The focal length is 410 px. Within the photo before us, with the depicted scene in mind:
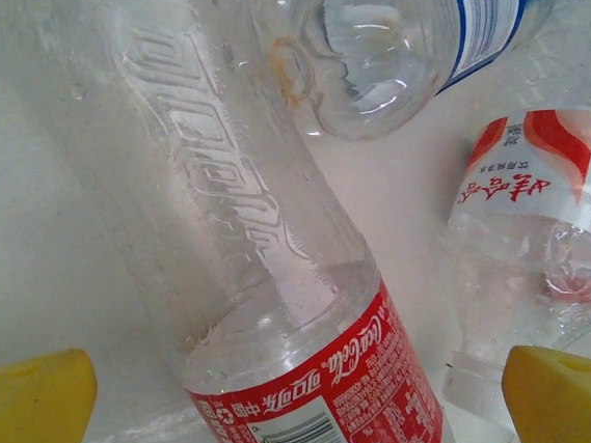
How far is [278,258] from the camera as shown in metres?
0.095

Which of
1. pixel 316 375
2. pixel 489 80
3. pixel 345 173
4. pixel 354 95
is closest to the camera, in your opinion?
pixel 316 375

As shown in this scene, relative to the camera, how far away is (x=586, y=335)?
16.6 cm

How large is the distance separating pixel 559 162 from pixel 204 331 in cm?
13.8

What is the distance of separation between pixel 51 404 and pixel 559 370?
98mm

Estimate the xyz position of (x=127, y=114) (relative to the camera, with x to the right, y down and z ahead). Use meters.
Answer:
(-0.036, -0.023, 0.087)

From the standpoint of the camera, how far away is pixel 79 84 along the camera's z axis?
0.088 metres

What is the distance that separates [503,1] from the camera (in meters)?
0.131

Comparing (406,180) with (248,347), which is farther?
(406,180)

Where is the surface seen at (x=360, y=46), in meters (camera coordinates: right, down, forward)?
(0.018, -0.047, 0.110)

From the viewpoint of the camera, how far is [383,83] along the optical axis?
117 millimetres

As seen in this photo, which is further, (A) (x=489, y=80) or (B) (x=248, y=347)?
(A) (x=489, y=80)

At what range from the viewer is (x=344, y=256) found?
105 mm

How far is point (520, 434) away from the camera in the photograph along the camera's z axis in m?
0.089

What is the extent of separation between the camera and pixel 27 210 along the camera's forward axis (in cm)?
11.6

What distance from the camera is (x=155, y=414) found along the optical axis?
13.1 cm

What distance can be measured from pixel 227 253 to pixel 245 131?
29mm

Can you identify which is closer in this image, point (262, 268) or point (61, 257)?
point (262, 268)

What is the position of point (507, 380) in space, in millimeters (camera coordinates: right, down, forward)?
(49, 36, 94)

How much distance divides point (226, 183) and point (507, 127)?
0.134 m

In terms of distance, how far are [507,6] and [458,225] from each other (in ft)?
0.264

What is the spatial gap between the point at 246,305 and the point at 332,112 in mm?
62

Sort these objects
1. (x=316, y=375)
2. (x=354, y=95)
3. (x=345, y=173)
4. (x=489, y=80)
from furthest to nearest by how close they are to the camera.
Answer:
(x=489, y=80)
(x=345, y=173)
(x=354, y=95)
(x=316, y=375)
